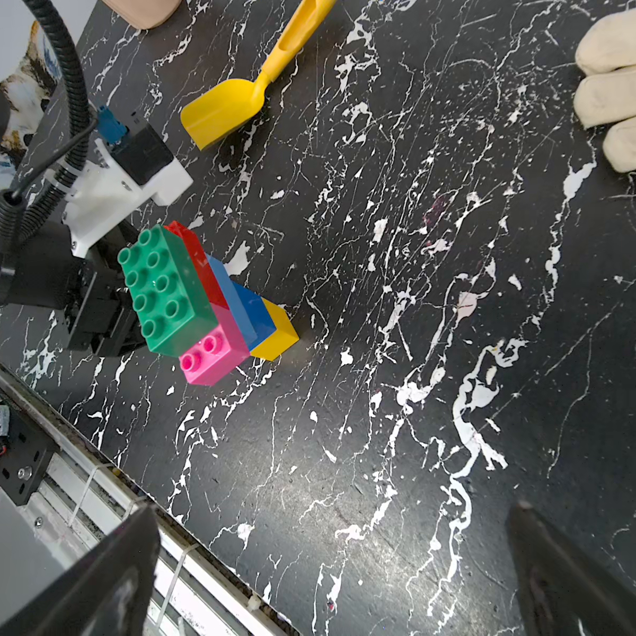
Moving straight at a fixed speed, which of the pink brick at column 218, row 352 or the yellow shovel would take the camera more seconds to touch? the yellow shovel
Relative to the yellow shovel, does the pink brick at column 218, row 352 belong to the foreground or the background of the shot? the foreground
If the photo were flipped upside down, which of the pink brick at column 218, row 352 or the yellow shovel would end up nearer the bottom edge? the yellow shovel
